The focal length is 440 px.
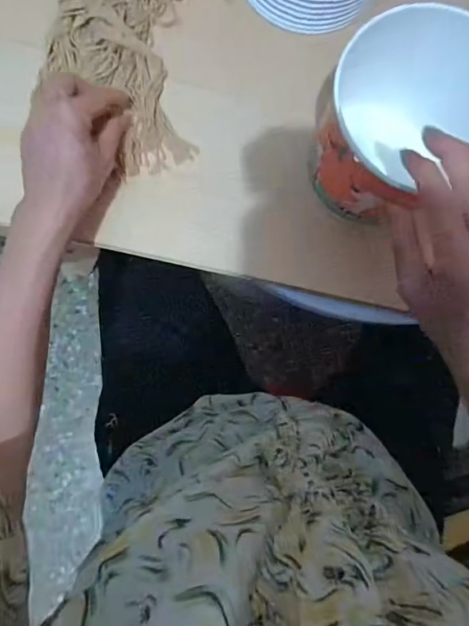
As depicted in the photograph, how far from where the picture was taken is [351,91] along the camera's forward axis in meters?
0.42

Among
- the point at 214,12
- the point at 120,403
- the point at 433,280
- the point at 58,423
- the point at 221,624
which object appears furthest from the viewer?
the point at 58,423

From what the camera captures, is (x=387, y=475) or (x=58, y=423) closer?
(x=387, y=475)

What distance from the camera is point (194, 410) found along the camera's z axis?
505 millimetres

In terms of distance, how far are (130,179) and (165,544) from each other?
339 millimetres

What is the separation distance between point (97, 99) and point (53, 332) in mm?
771

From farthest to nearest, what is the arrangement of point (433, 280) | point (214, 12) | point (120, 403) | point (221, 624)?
point (120, 403), point (214, 12), point (433, 280), point (221, 624)

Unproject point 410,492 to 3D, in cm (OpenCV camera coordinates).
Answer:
(16.8, 17.1, 44.3)

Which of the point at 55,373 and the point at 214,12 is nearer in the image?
the point at 214,12

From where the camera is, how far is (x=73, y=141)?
0.35 metres

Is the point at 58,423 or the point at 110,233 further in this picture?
the point at 58,423

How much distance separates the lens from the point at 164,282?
60.0 cm

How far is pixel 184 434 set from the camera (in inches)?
18.76

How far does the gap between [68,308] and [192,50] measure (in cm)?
75.7

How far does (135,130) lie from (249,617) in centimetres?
42.4

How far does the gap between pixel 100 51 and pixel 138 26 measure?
50 mm

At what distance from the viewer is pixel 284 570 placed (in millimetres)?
246

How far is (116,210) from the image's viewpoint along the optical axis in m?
0.45

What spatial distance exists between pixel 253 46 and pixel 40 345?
0.41 m

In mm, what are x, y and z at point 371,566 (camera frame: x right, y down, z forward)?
(79, 147, 271)

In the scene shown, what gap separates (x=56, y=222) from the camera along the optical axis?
354mm

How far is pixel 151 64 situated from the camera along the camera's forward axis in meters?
0.45

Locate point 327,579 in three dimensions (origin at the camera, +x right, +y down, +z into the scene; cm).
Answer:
(5.1, 14.6, 25.6)
